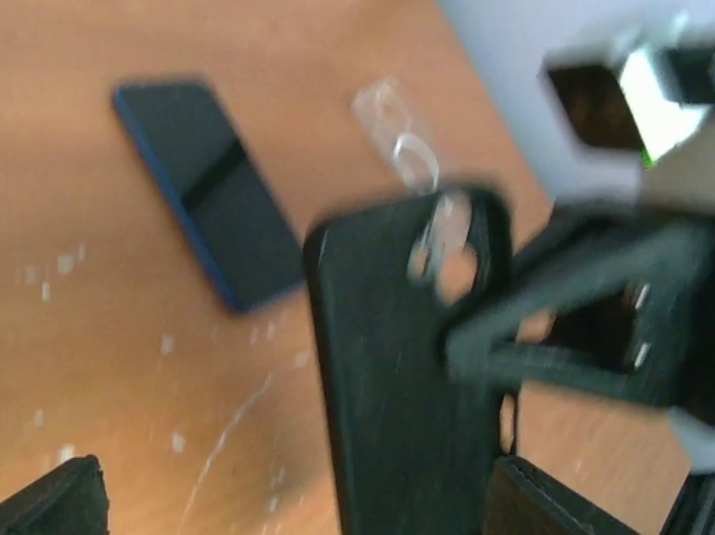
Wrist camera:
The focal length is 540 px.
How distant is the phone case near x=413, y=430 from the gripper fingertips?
That's about 10.4 cm.
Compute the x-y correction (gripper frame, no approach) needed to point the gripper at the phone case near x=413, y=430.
The gripper should go 4.2 cm to the right and 5.1 cm down.
